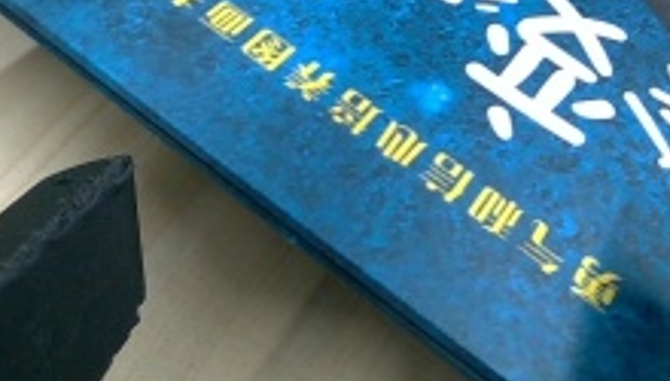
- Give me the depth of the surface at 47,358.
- Relative to the camera, the surface at 47,358 sits at a depth of 2.8 in.
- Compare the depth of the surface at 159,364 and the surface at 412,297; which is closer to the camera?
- The nearer to the camera, of the surface at 159,364 and the surface at 412,297, is the surface at 412,297.
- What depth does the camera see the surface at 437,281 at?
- From where the picture was taken, the surface at 437,281 is about 3.6 in away.
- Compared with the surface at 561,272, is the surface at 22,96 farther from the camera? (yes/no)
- Yes.
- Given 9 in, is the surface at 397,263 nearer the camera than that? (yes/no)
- Yes.
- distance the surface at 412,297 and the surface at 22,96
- The surface at 22,96 lies at a distance from the surface at 412,297 of about 4.4 in.
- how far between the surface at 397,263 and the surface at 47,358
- The actual distance between the surface at 397,263 and the surface at 47,358 is close to 1.8 in.
